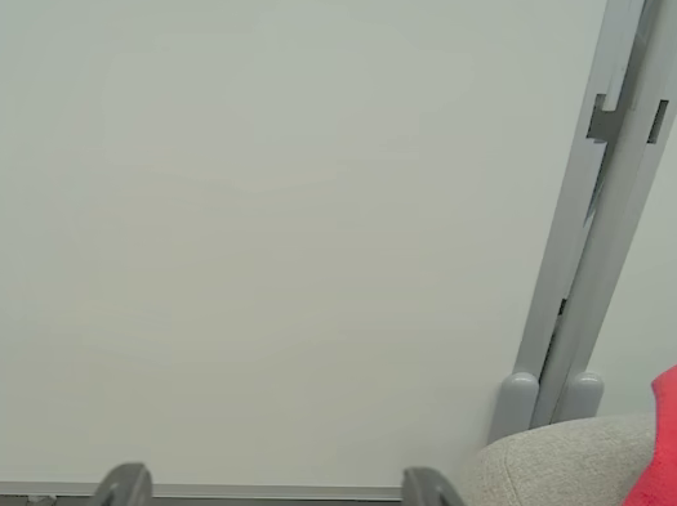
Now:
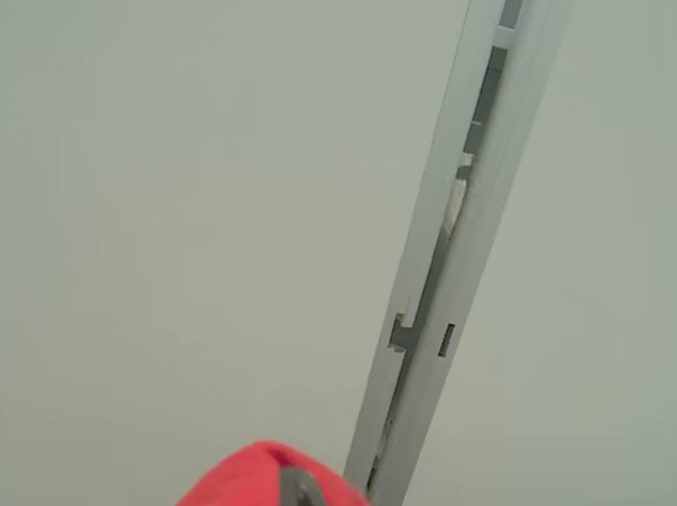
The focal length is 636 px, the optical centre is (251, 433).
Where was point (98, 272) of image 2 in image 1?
[256, 93]
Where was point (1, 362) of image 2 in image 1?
[167, 209]
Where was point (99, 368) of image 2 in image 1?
[265, 204]
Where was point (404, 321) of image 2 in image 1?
[605, 103]
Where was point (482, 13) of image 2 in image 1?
out of view
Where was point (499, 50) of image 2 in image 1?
out of view
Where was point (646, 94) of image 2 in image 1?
out of view
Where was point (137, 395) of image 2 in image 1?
[305, 230]
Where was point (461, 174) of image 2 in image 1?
out of view
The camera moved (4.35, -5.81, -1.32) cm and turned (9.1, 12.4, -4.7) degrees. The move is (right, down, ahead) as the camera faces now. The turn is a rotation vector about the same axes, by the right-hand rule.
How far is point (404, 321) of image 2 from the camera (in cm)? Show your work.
Same point in image 1: (605, 103)
Lens distortion: too large to triangulate
Depth ≈ 63.7 cm
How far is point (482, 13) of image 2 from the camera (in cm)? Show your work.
Same point in image 1: out of view, so can't triangulate
Depth ≈ 51.8 cm
